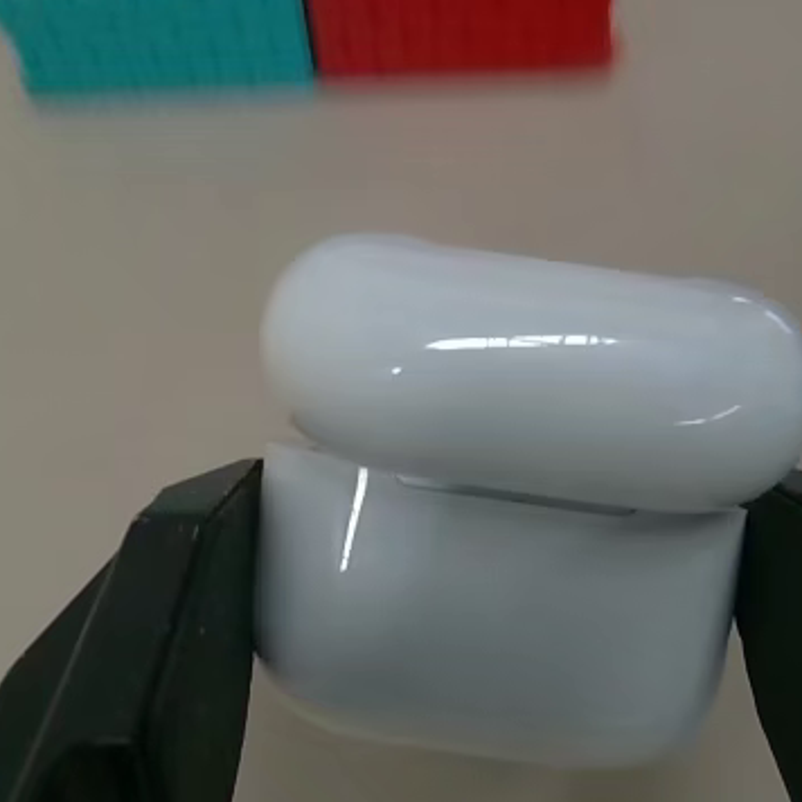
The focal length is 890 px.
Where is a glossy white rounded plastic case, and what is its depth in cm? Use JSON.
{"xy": [501, 559], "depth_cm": 8.6}
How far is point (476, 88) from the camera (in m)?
0.205
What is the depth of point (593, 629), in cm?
8.6
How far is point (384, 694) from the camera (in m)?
0.088
